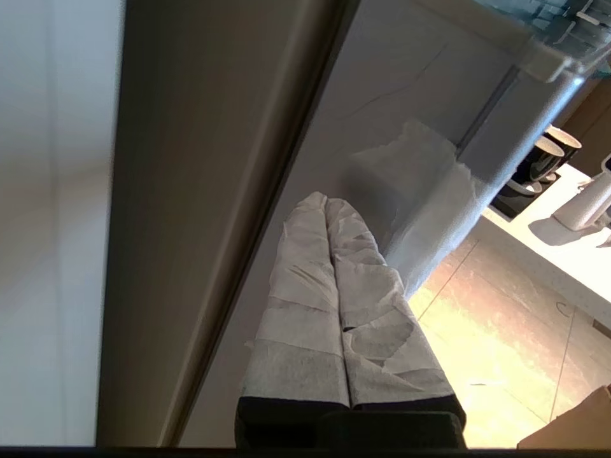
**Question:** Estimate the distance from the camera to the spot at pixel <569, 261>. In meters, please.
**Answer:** The picture puts the spot at pixel <569, 261> at a depth of 0.69 m.

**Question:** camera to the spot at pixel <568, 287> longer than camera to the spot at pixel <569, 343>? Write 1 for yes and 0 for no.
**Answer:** 0

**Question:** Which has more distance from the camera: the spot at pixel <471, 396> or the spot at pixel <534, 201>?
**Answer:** Of the spot at pixel <534, 201> and the spot at pixel <471, 396>, the more distant from the viewpoint is the spot at pixel <471, 396>.

